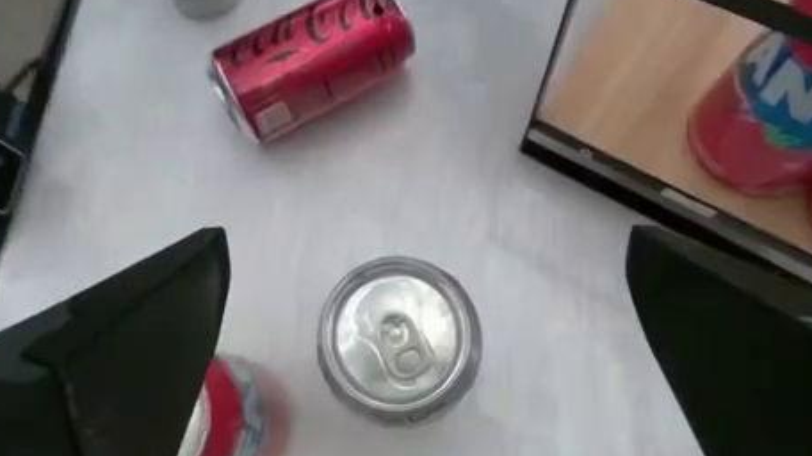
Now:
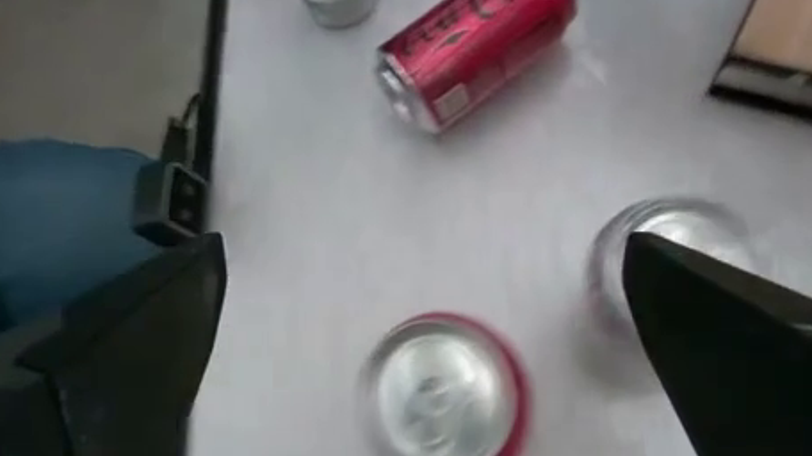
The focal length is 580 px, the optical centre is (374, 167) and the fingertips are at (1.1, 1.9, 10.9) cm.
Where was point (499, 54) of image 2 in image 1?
[325, 80]
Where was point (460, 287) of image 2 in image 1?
[254, 299]
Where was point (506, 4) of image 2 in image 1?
[340, 32]
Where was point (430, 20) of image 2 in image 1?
[264, 33]
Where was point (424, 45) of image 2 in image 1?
[253, 58]
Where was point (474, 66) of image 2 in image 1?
[298, 88]
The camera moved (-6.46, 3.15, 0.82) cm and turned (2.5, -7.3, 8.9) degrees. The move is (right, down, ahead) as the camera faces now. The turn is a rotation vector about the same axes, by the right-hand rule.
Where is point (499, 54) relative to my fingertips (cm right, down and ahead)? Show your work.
Match in image 1: (325, 80)
Lens distortion: small
With the camera's turn undone = (325, 80) rotated by (-2.5, 7.3, -8.9) degrees = (388, 109)
Shift in x = 388 − 499 = -111 px
Pixels from centre = 388 − 374 = 14 px
Depth = (focal length × move right − pixels from centre × move ahead) ÷ shift = (580 × (-6.46) − 14 × 0.82) ÷ (-111) = (-3746.8 − 11.48) ÷ (-111) = -3758.28 ÷ (-111) = 33.9 cm
Right of the camera = (x − centre x) × depth ÷ focal length = (499 − 374) × 33.9 ÷ 580 = 7.3 cm
Down from the camera = (y − centre y) × depth ÷ focal length = (54 − 167) × 33.9 ÷ 580 = -6.6 cm
From the fingertips = (right, down, depth) − fingertips = (7.3, -6.6, 33.9) − (1.1, 1.9, 10.9) = (6.2, -8.5, 23.0) cm
Between the fingers? no
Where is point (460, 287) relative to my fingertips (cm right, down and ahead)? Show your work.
Match in image 1: (254, 299)
Lens distortion: small
With the camera's turn undone = (254, 299) rotated by (-2.5, 7.3, -8.9) degrees = (352, 335)
Shift in x = 352 − 460 = -108 px
Pixels from centre = 352 − 374 = -22 px
Depth = (focal length × move right − pixels from centre × move ahead) ÷ shift = (580 × (-6.46) − (-22) × 0.82) ÷ (-108) = (-3746.8 − (-18.04)) ÷ (-108) = -3728.76 ÷ (-108) = 34.5 cm
Right of the camera = (x − centre x) × depth ÷ focal length = (460 − 374) × 34.5 ÷ 580 = 5.1 cm
Down from the camera = (y − centre y) × depth ÷ focal length = (287 − 167) × 34.5 ÷ 580 = 7.1 cm
From the fingertips = (right, down, depth) − fingertips = (5.1, 7.1, 34.5) − (1.1, 1.9, 10.9) = (4.0, 5.2, 23.6) cm
Between the fingers? no
